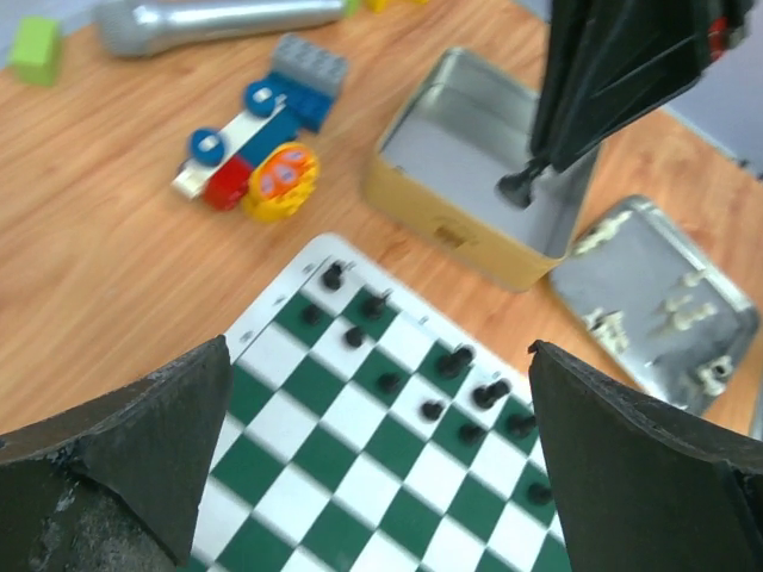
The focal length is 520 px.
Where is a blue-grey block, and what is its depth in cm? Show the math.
Location: (304, 62)
Edge pixels: (276, 49), (343, 80)
Size in pixels = sqrt((343 - 276)^2 + (80 - 49)^2) = 74 px
Actual size: about 6.4 cm
Depth = focal length * actual size / size in pixels = 520 * 6.4 / 74 = 45.0 cm
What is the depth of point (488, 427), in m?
0.402
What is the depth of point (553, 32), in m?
0.236
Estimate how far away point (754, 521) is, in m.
0.060
